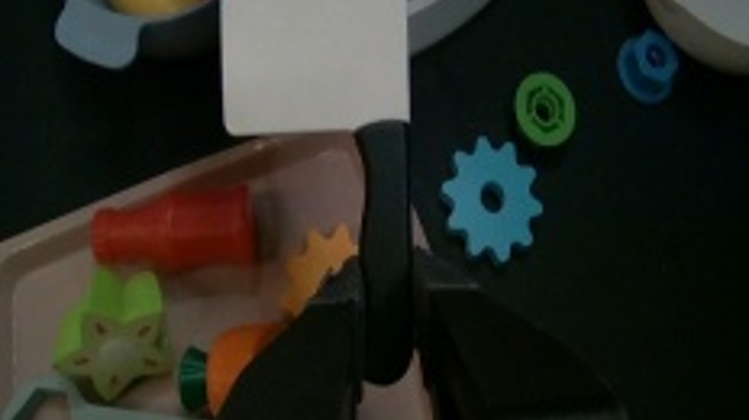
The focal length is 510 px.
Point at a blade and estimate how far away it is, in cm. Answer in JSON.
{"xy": [314, 1], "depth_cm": 11.8}
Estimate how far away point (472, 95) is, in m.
0.311
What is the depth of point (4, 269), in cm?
26.0
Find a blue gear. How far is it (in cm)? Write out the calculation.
Location: (489, 195)
Edge pixels: (450, 225), (535, 172)
Size in pixels = √((535 - 450)² + (225 - 172)²) = 100 px
Real size ≈ 5.6 cm
Depth = focal length · real size / size in pixels = 510 · 5.6 / 100 = 28.6 cm
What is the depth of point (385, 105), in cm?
11.9
